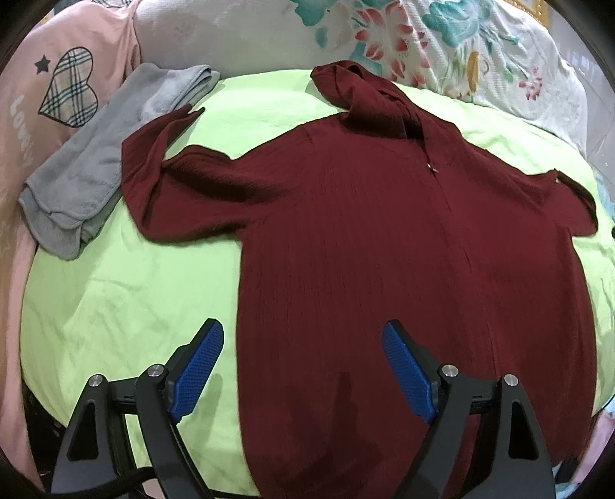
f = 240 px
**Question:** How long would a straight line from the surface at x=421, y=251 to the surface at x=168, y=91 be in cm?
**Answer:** Roughly 53.4 cm.

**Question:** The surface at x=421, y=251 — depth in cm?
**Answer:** Roughly 21.2 cm.

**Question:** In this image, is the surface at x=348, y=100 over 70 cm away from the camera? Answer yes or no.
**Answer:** No.

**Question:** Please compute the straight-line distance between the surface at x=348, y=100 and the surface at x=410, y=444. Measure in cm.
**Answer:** Roughly 44.1 cm.

